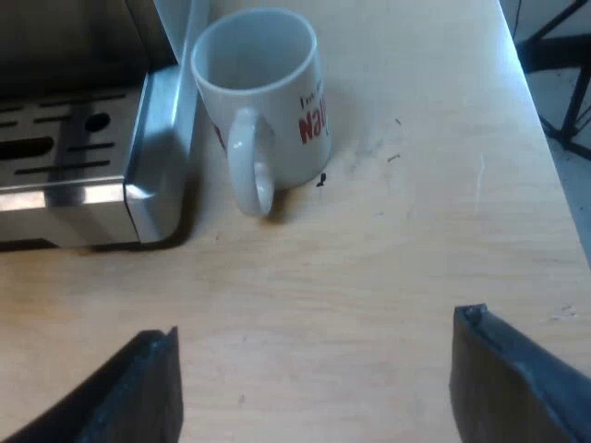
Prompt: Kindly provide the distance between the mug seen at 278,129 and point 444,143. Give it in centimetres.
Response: 13.3

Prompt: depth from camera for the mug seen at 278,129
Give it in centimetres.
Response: 36.2

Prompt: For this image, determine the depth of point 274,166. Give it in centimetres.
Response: 39.2

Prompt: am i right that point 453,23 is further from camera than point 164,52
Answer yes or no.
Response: Yes.

